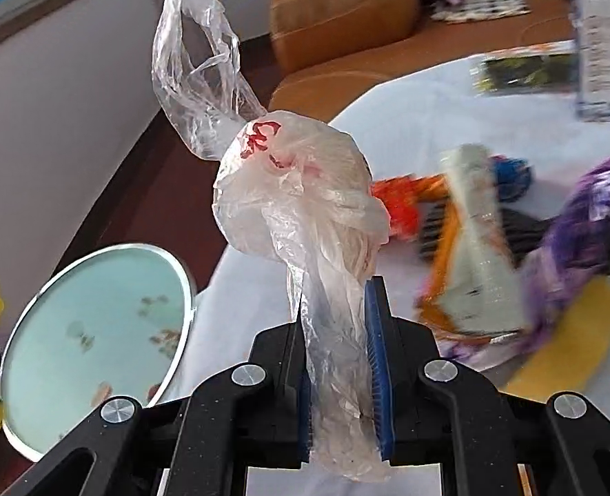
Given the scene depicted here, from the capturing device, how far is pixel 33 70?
126.6cm

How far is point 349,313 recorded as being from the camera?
0.106 meters

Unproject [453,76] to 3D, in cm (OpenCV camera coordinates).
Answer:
(15.2, -17.3, 39.2)

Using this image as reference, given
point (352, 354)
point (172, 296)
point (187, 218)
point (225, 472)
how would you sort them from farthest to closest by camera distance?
point (187, 218), point (172, 296), point (352, 354), point (225, 472)

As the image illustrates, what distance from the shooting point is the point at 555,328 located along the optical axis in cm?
16.7

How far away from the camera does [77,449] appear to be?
62 mm

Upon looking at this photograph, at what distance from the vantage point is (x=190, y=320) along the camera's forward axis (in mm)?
296

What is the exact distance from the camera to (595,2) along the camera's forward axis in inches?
8.85

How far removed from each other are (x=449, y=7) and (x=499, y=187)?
127.4 cm

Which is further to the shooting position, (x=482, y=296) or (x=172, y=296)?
(x=172, y=296)

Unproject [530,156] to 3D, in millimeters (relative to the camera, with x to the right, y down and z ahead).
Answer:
(175, -67, 293)

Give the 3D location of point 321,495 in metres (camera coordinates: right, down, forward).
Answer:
(0.005, 0.114, 0.172)

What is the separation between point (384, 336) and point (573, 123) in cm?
32.3

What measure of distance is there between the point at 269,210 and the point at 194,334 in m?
0.178

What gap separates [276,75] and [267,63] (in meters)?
0.249

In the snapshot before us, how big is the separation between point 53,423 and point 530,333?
40.2 centimetres

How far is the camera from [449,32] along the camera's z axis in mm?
1053

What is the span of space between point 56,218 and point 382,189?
1477 mm

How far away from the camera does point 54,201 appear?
1.376 meters

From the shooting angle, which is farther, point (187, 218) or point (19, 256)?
point (187, 218)

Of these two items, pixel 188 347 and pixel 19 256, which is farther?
pixel 19 256

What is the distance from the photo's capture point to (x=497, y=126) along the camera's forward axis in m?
0.327

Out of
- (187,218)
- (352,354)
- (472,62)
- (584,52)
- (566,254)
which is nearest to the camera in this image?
(352,354)
